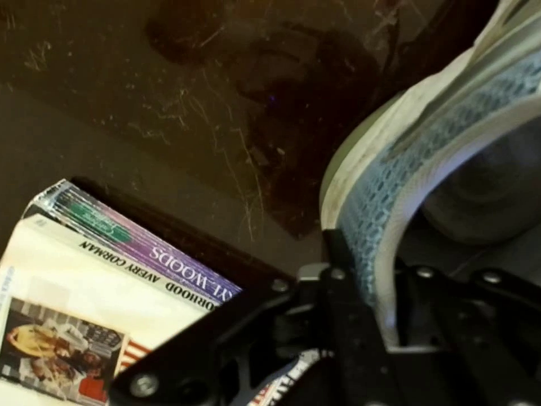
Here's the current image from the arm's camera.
Q1. If you measured straight from the surface at column 505, row 208 to the surface at column 411, row 21 with a ruler, what would you get?
A. 16.7 centimetres
B. 9.5 centimetres
A1. B

Q2. If you measured straight from the surface at column 280, row 325 to the surface at column 240, row 17 with a ruler, what would you get?
A. 14.8 centimetres
B. 23.6 centimetres
A2. A

Q3. If you measured straight from the surface at column 537, row 366 to the surface at column 35, row 267 with a ruler, what would you get?
A. 9.2 centimetres
B. 2.0 centimetres
C. 19.5 centimetres
D. 4.3 centimetres
A3. C

